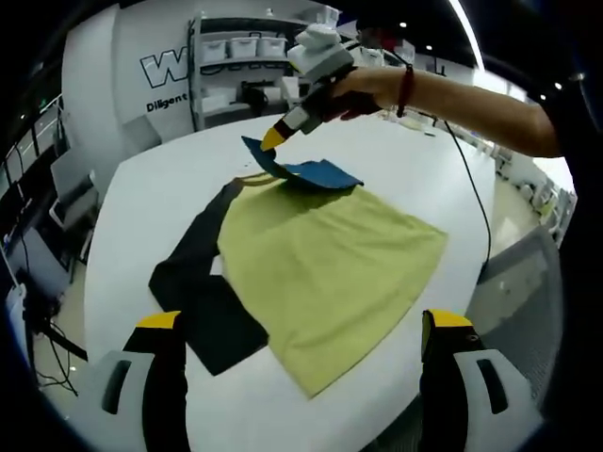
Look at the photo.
Query: How far are the white table at pixel (160, 188) and pixel (220, 148) from each other?
Result: 0.282 m.
Query: how about the yellow-green shirt at pixel (325, 260), is it farther than 0.22 m from the camera
Answer yes or no.
Result: Yes.
Query: What is the true 3D distance from the blue sleeve at pixel (316, 174) to the yellow-green shirt at pixel (325, 260)?
Result: 0.266 m.
Query: please estimate depth for the dark sleeve at pixel (193, 293)
Result: 0.230 m.
Query: Need to know the nearer one: pixel (328, 359) or the blue sleeve at pixel (316, 174).
Result: Pixel (328, 359).
Query: Need to know the nearer one: the white table at pixel (160, 188) or pixel (220, 148).
Result: The white table at pixel (160, 188).
